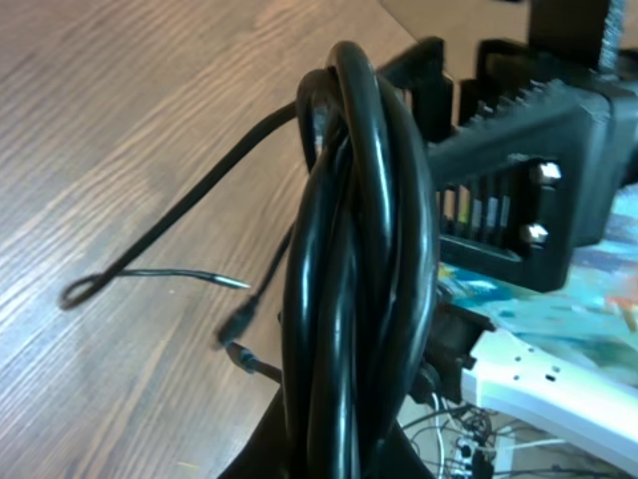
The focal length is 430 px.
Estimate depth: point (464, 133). The camera is 13.1cm from point (464, 133).
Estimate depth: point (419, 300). The camera is 6.6cm from point (419, 300).
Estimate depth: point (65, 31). The camera is 47.5cm from point (65, 31).
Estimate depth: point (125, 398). The camera is 40.3cm from point (125, 398).
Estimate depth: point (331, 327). The camera is 6.9cm from point (331, 327).
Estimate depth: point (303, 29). The camera is 64.9cm from point (303, 29).
